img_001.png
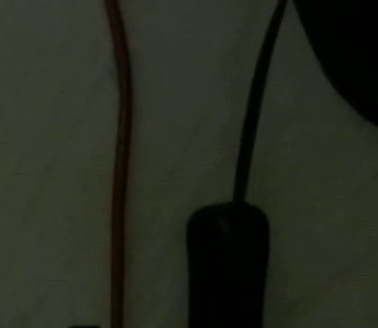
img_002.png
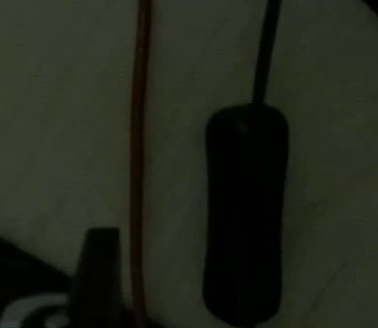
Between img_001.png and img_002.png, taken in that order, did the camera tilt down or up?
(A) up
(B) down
(B) down
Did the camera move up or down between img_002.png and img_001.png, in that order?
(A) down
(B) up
(B) up
